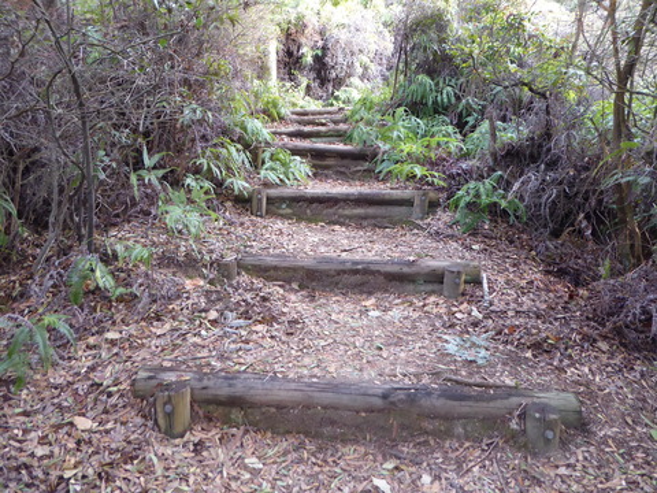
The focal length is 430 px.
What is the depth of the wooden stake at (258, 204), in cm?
425.4
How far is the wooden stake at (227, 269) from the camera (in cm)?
296.1
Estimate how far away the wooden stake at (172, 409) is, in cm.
192.8
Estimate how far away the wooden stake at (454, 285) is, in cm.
296.1
